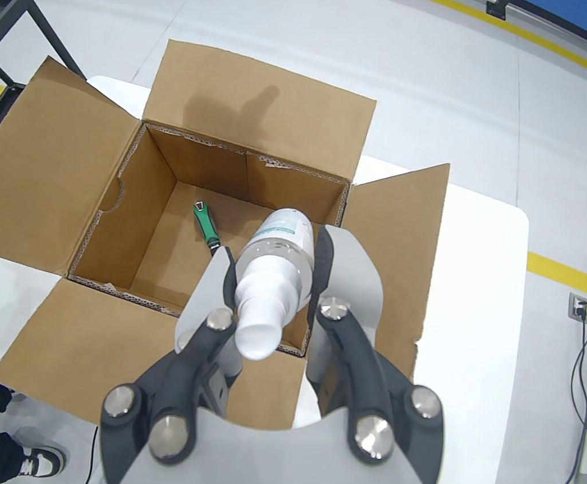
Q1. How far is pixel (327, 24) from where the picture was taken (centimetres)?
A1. around 154.2 centimetres

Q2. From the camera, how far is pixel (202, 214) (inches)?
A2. around 18.7 inches

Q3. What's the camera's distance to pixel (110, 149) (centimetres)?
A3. around 34.4 centimetres

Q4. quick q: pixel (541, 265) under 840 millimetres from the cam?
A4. no

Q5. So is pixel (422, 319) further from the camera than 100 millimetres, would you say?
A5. yes

